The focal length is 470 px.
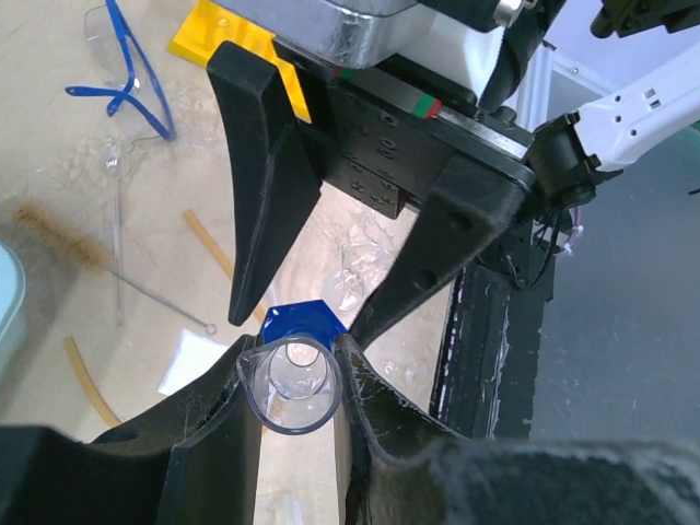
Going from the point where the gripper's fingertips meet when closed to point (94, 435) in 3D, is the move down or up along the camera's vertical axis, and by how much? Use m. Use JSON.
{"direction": "down", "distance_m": 0.115}

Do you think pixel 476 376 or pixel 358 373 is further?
pixel 476 376

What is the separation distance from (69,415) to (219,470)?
36.7cm

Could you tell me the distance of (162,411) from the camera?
0.08 meters

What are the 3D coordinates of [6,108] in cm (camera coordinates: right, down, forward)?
(-31.9, -14.2, 41.5)

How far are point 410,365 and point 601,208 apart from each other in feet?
1.23

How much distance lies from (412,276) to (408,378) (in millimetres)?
353

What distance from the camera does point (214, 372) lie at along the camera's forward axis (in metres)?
0.10

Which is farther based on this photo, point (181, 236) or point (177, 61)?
point (177, 61)

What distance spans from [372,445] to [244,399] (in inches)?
1.56

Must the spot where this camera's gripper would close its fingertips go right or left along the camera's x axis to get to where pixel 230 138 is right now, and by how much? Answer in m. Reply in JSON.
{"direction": "left", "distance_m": 0.025}

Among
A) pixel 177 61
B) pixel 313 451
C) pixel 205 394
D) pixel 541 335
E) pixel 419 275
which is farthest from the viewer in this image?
pixel 541 335

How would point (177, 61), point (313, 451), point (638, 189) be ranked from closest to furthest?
point (313, 451)
point (177, 61)
point (638, 189)

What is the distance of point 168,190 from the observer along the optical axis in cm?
45.0

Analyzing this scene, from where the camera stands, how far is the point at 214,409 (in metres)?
0.08

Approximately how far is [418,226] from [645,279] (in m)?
0.64

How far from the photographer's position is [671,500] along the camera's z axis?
3.1 centimetres

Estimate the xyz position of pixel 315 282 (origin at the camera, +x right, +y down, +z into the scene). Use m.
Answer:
(-0.036, 0.021, 0.480)

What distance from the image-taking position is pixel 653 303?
2.120 feet

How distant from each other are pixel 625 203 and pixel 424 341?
392mm

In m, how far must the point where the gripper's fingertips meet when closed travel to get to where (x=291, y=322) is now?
0.11

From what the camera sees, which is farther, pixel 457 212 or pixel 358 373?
pixel 457 212

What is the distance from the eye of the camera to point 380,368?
0.48 metres

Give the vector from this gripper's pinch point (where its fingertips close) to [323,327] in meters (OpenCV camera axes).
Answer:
(0.001, 0.009, 0.108)

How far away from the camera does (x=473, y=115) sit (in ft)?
0.43

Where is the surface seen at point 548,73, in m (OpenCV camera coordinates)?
(0.291, -0.278, 0.707)

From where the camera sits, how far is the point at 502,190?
0.405 ft
